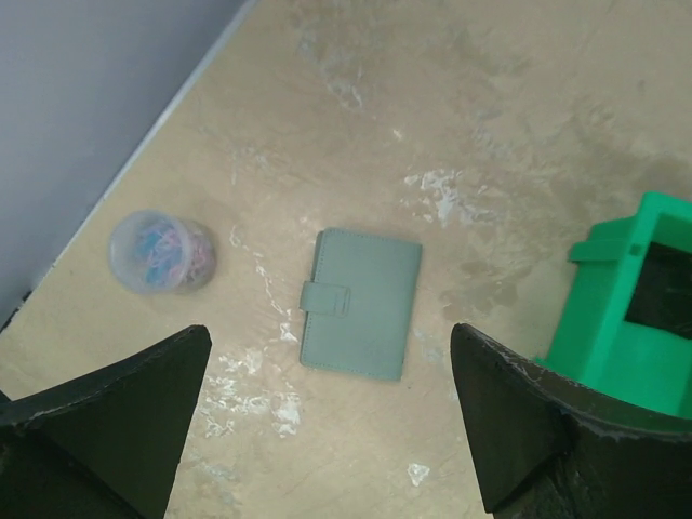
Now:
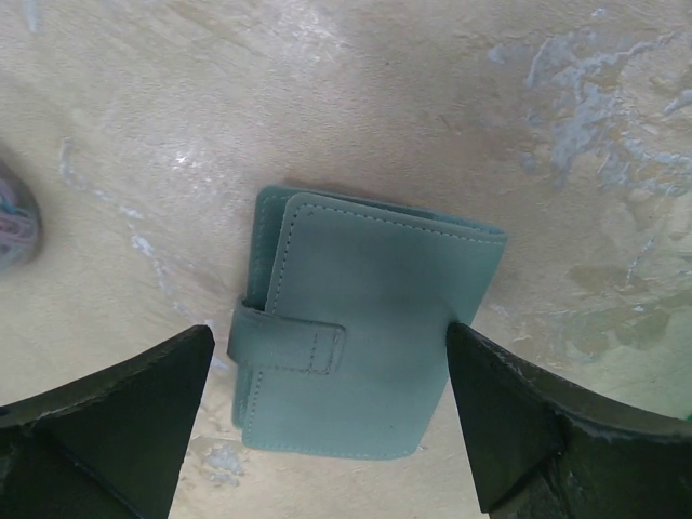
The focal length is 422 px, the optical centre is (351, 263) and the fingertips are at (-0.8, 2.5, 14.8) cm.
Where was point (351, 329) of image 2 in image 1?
[353, 290]
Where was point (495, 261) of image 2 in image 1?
[420, 255]
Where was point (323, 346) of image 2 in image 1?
[340, 299]
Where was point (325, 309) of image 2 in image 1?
[341, 279]
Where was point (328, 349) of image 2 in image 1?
[342, 300]
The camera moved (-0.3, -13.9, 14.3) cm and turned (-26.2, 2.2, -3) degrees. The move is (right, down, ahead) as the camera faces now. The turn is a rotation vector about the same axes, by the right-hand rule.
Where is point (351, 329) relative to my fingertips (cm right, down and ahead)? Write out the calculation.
Match in image 1: (353, 290)
Lens distortion: small
Corrected for the turn = (353, 290) rotated by (26.2, -2.2, 3) degrees = (340, 88)
Shift in y = 88 - 329 = -241 px
Pixels from centre = 88 - 263 = -175 px
Depth = (focal length · move down - pixels from centre · move ahead) / shift = (422 · (-13.9) - (-175) · 14.3) / (-241) = (-5865.8 - (-2502.5)) / (-241) = -3363.3 / (-241) = 14.0 cm
Right of the camera = (x - centre x) · depth / focal length = (351 - 351) · 14.0 / 422 = 0.0 cm
Down from the camera = (y - centre y) · depth / focal length = (329 - 263) · 14.0 / 422 = 2.2 cm
From the fingertips = (right, down, depth) - fingertips = (0.0, 2.2, 14.0) - (-0.8, 2.5, 14.8) = (0.8, -0.3, -0.8) cm
Would the fingertips close on that exact spot? yes
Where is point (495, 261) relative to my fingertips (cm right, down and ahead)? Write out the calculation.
Match in image 1: (420, 255)
Lens distortion: small
Corrected for the turn = (420, 255) rotated by (26.2, -2.2, 3) degrees = (416, 50)
Shift in y = 50 - 261 = -211 px
Pixels from centre = 50 - 263 = -213 px
Depth = (focal length · move down - pixels from centre · move ahead) / shift = (422 · (-13.9) - (-213) · 14.3) / (-211) = (-5865.8 - (-3045.9)) / (-211) = -2819.9 / (-211) = 13.4 cm
Right of the camera = (x - centre x) · depth / focal length = (495 - 351) · 13.4 / 422 = 4.6 cm
Down from the camera = (y - centre y) · depth / focal length = (261 - 263) · 13.4 / 422 = -0.1 cm
From the fingertips = (right, down, depth) - fingertips = (4.6, -0.1, 13.4) - (-0.8, 2.5, 14.8) = (5.4, -2.6, -1.4) cm
Would the fingertips close on that exact spot? no
